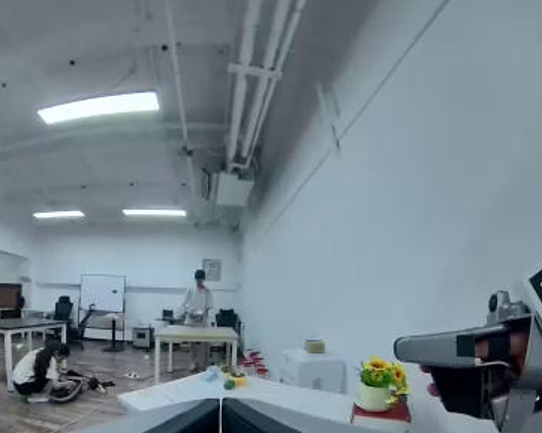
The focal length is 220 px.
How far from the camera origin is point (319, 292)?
62.53 inches

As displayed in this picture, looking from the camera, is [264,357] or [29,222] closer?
[264,357]

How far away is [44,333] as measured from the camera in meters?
3.140

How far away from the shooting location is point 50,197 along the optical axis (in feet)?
13.065

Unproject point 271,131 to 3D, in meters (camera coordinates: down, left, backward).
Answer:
(-1.176, -0.032, -3.214)

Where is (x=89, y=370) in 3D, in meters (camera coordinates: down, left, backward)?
(2.178, 2.685, -2.118)

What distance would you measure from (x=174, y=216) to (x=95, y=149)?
267.5 centimetres

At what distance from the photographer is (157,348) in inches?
81.89

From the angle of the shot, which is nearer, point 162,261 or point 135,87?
point 135,87

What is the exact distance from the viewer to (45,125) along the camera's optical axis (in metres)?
2.476

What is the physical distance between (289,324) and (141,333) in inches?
160.06

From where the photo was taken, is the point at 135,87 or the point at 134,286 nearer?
the point at 135,87

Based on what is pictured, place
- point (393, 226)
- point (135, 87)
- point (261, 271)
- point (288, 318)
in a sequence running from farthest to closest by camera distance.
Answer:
point (261, 271)
point (135, 87)
point (288, 318)
point (393, 226)

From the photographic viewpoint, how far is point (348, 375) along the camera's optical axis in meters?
1.053

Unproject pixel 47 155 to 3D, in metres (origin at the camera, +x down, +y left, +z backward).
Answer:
(-1.349, 3.613, -2.796)

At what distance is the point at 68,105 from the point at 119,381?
337.8cm

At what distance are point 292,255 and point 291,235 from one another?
0.689 feet

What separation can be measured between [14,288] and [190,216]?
545.5cm

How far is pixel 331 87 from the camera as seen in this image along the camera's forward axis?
1760 mm

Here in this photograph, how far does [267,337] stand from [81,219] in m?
5.593

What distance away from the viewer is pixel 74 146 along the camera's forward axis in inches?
110.48

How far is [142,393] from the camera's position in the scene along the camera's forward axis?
601mm

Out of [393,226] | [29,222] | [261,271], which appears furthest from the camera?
[29,222]
